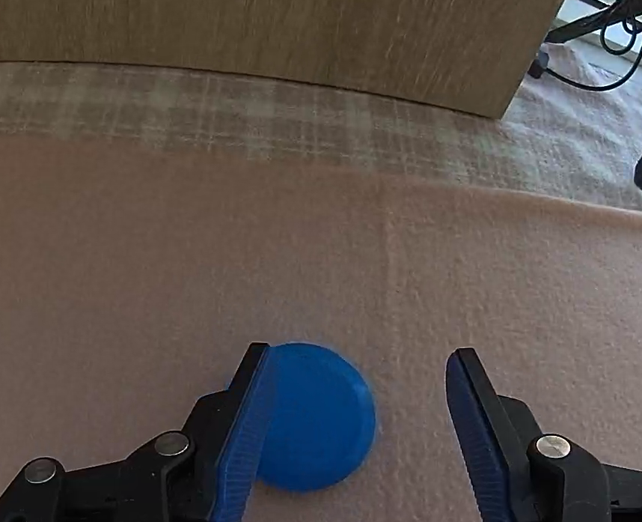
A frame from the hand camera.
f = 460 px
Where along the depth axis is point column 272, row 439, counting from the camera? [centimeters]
14.0
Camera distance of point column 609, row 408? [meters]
0.177
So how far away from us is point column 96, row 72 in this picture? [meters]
0.202
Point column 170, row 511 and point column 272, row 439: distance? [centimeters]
7.5
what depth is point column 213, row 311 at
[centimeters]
16.6
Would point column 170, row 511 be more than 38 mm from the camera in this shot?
Yes.
